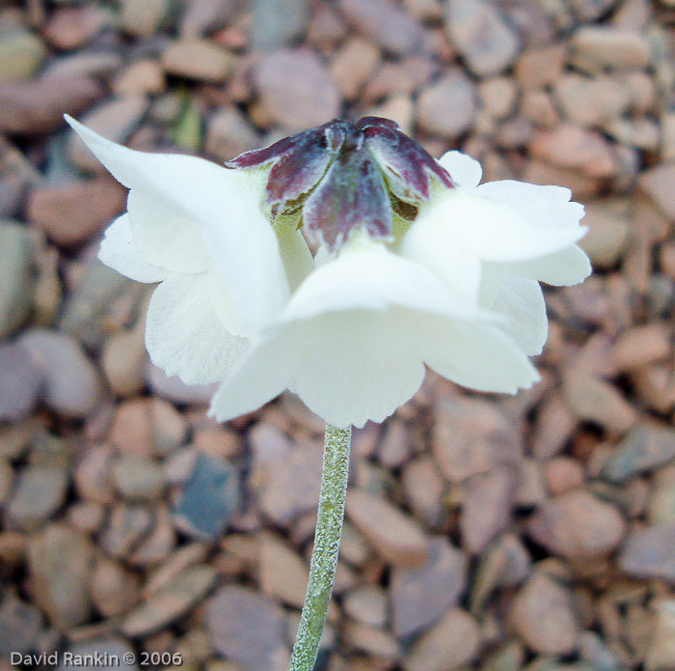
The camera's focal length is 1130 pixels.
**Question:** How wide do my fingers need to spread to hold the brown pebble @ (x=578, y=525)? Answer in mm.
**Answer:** 18 millimetres.

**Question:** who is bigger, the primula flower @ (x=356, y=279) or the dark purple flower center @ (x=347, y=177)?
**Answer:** The primula flower.

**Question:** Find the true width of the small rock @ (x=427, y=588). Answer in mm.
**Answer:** 12 millimetres.

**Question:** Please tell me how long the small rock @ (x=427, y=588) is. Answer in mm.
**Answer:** 18 millimetres.

